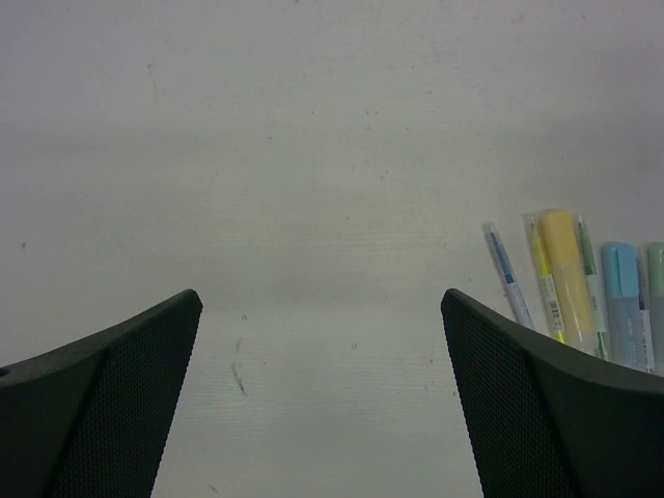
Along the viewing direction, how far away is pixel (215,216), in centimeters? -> 33.7 cm
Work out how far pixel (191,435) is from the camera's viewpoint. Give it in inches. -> 12.6 in
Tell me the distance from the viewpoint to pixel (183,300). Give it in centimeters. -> 13.7 cm
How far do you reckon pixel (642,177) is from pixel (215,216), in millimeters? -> 375 mm
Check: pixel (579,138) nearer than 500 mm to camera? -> yes
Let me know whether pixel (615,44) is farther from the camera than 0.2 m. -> yes
